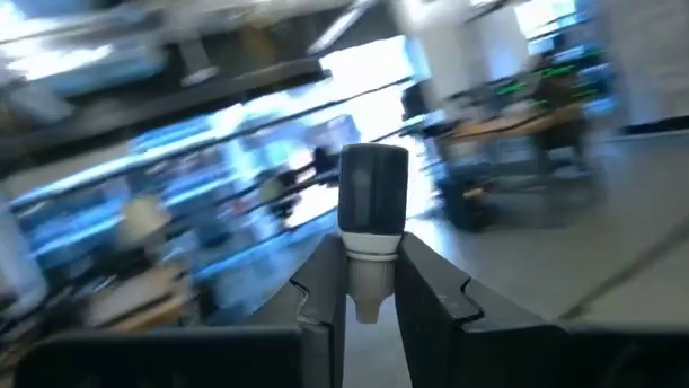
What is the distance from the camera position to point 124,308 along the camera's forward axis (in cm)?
122.8

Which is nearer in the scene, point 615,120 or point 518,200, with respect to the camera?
point 518,200

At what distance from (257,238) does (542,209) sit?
281.7 centimetres

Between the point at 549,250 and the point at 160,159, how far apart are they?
145.35 inches

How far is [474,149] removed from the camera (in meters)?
3.364

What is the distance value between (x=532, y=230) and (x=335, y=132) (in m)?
2.332

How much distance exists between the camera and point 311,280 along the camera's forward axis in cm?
7.6

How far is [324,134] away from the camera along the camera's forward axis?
428.9 cm

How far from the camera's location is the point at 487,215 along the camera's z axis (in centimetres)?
344.6

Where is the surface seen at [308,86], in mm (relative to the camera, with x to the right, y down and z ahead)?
(-420, -1251, 4266)

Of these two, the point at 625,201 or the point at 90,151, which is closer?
the point at 625,201

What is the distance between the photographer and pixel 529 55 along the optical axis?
3854mm

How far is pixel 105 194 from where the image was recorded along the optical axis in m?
3.635

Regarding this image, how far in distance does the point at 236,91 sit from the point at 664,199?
406.4 cm

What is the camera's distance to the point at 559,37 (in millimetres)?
3758

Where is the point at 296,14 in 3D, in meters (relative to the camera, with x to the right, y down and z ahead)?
(-0.555, -2.058, 4.180)

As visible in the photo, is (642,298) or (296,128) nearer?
(642,298)
